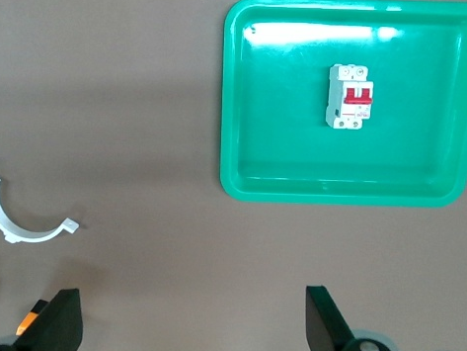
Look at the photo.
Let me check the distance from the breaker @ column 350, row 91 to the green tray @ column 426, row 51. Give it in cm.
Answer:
~13.6 cm
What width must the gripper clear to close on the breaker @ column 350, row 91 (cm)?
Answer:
~5.8 cm
